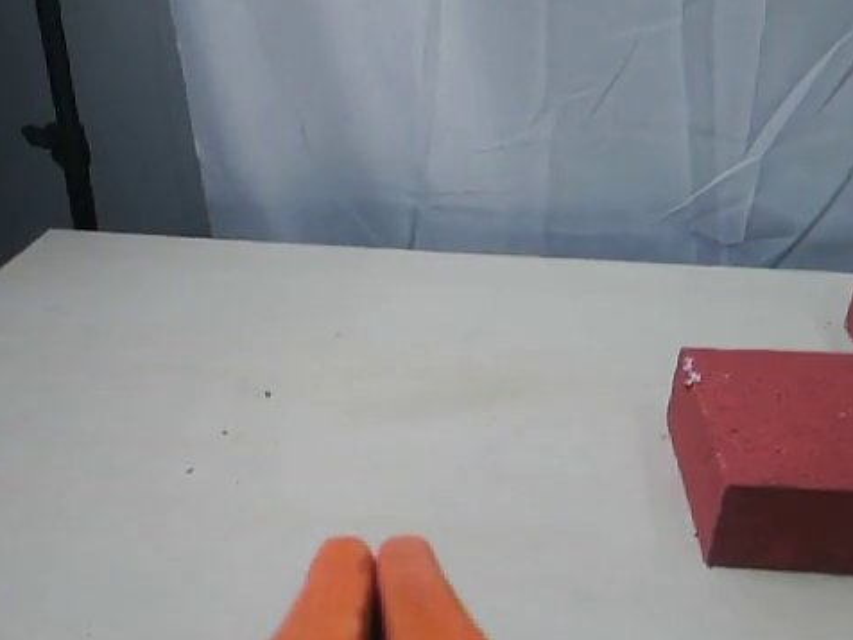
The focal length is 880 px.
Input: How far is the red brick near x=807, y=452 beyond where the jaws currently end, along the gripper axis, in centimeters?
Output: 25.7 cm
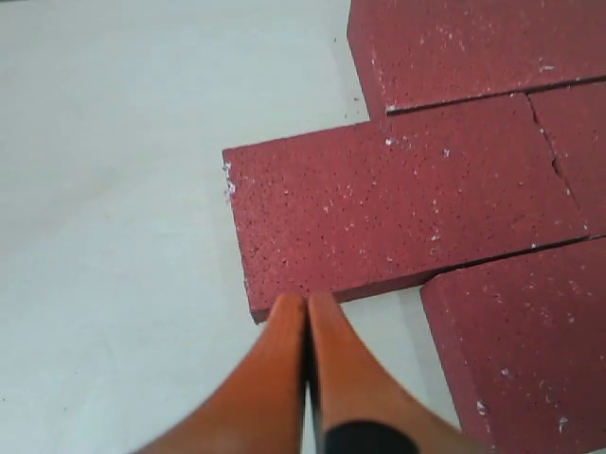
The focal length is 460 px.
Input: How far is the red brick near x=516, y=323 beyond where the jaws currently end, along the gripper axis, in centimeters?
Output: 15.0 cm
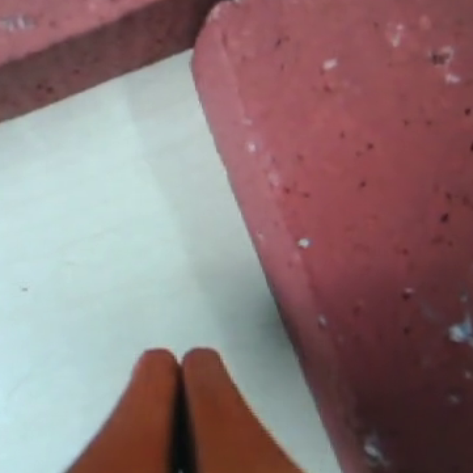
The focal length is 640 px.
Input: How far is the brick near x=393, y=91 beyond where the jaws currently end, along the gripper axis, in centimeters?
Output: 0.7 cm
